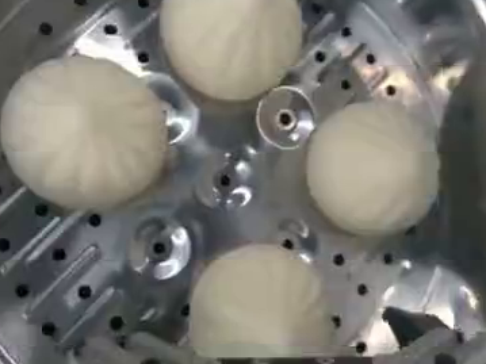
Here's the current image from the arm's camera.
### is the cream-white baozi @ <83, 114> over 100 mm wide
no

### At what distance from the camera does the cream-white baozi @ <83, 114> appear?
18.5 cm

